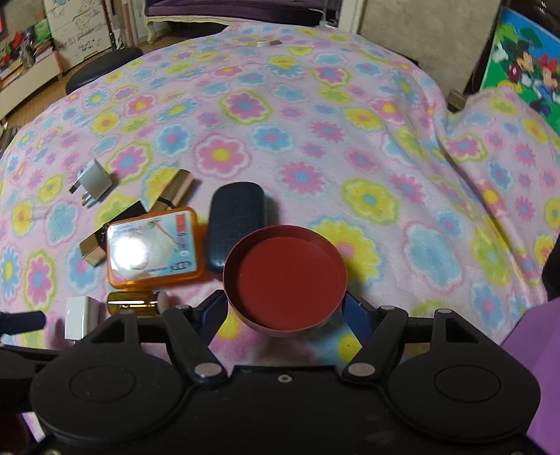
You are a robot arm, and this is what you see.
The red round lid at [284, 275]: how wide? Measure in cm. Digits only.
6.6
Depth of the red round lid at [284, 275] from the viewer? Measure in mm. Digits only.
142
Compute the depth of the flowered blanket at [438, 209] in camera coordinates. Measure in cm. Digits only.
24.3
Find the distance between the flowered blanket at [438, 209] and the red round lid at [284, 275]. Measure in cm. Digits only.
19.6
